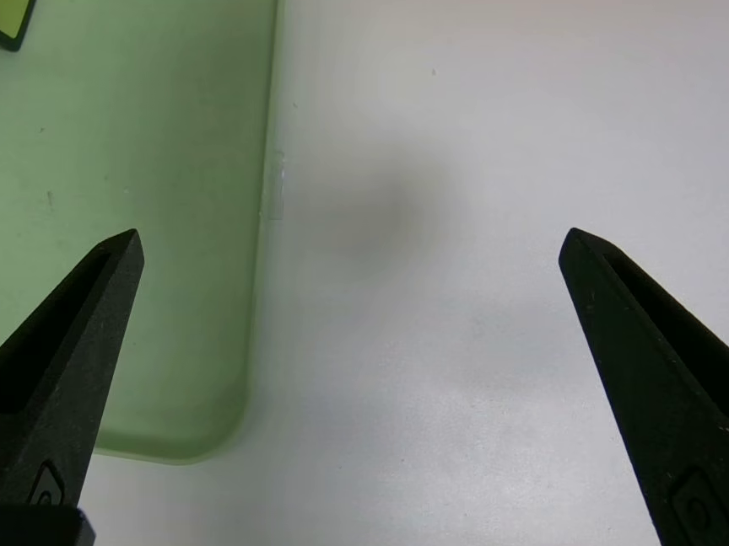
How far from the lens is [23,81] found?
0.247 meters

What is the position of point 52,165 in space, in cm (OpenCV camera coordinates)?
(-14.9, -5.2, 24.6)

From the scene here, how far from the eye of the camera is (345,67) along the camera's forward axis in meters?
0.247

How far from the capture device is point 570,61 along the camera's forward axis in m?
0.245

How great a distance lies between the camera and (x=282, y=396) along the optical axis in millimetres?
245

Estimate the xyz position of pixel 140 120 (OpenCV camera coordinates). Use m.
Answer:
(-0.105, -0.072, 0.246)

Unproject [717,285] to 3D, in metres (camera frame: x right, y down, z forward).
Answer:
(0.145, 0.005, 0.243)

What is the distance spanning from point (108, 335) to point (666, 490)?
0.094 metres

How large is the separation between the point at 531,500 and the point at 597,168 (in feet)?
0.475

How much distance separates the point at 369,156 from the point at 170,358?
0.129 m

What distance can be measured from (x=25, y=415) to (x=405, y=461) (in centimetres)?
19.9

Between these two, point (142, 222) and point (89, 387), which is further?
point (142, 222)

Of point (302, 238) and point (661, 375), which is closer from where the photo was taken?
point (661, 375)

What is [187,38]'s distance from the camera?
246 mm

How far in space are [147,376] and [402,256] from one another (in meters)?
0.130

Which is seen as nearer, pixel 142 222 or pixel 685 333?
pixel 685 333

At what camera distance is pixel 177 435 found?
245mm

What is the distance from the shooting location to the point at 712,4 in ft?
0.803

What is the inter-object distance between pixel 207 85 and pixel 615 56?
17.8 centimetres

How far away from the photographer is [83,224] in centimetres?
24.6

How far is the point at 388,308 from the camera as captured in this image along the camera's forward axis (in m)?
0.245
